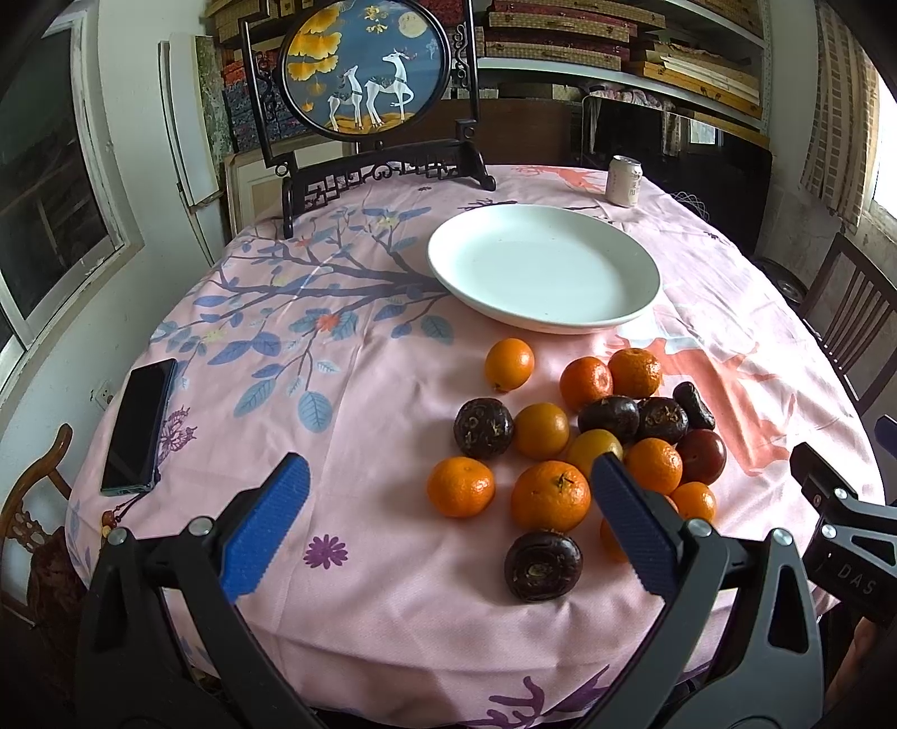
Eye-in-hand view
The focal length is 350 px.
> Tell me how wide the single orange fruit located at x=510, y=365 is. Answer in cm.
4.0 centimeters
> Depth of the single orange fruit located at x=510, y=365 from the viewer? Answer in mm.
244 millimeters
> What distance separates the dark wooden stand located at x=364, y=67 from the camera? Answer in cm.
41.3 centimeters
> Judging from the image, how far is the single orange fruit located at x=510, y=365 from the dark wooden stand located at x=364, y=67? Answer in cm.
55.1 centimeters
